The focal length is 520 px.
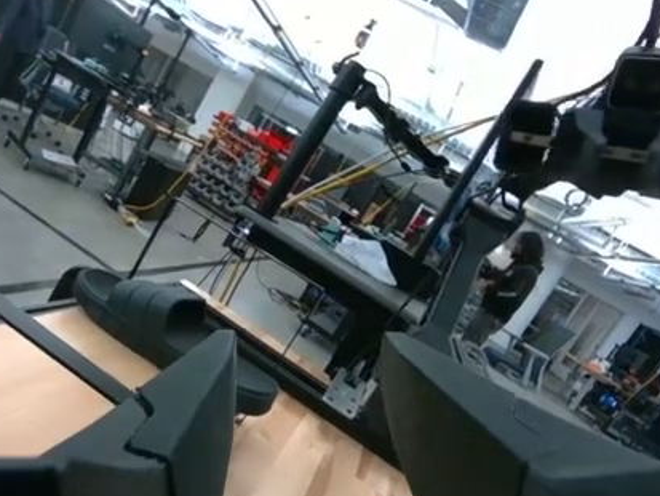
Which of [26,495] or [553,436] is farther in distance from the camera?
[553,436]

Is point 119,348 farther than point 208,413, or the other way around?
point 119,348

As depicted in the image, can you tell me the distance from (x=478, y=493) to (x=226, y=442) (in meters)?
0.041

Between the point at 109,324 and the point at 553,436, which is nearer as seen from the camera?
the point at 553,436

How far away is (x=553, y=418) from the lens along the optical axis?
71mm

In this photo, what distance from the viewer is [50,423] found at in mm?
333

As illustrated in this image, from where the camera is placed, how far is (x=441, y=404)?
7.8 centimetres

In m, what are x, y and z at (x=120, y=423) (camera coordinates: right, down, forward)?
(-0.027, 0.022, 0.063)

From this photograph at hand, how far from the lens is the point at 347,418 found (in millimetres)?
738

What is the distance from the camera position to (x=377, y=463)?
0.709m

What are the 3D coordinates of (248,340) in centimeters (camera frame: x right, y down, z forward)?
(-12.2, 13.6, 75.6)

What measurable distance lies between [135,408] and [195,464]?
0.037 feet

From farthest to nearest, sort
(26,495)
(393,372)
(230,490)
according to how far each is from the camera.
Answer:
1. (230,490)
2. (393,372)
3. (26,495)

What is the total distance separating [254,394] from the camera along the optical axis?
0.510 metres

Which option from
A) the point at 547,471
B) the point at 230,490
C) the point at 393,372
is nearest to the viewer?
the point at 547,471

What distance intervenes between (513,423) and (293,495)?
0.508 m

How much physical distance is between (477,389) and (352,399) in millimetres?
737

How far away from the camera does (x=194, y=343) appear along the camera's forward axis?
21.91 inches

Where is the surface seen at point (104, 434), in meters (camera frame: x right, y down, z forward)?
(-0.027, 0.023, 0.059)

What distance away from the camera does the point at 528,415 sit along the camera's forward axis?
2.81 inches

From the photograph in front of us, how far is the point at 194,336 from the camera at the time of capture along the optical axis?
1.875ft

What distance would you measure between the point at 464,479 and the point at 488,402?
0.011 meters

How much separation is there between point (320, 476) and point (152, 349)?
245mm
